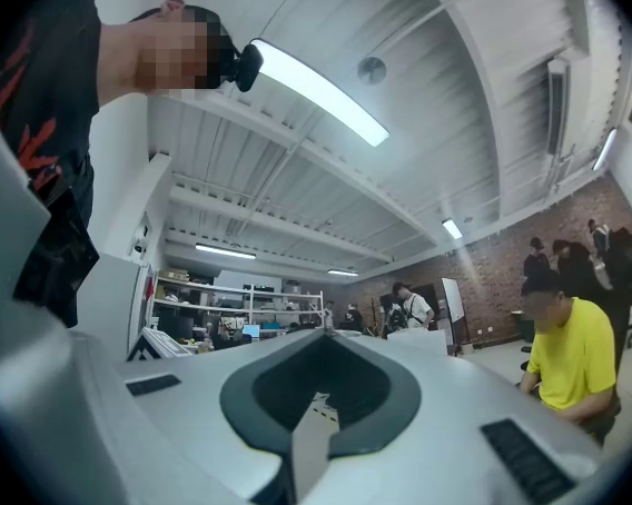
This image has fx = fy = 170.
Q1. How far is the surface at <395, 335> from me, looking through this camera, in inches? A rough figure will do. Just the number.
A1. 64

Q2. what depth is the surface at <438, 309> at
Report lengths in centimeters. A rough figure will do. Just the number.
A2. 298

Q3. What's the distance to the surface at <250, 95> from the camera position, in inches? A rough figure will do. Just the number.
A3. 43

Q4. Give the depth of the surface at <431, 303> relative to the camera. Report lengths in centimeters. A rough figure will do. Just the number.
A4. 312

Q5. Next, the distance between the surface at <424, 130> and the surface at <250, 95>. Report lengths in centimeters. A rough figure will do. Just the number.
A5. 179

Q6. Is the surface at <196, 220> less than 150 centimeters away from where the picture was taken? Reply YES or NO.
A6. NO

